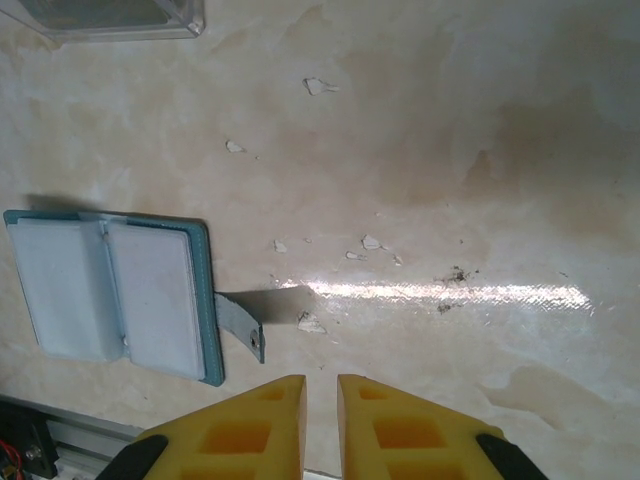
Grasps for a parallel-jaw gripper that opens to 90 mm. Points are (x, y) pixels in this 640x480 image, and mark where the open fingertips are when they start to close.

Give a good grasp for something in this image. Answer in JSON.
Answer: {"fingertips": [[252, 277], [255, 363]]}

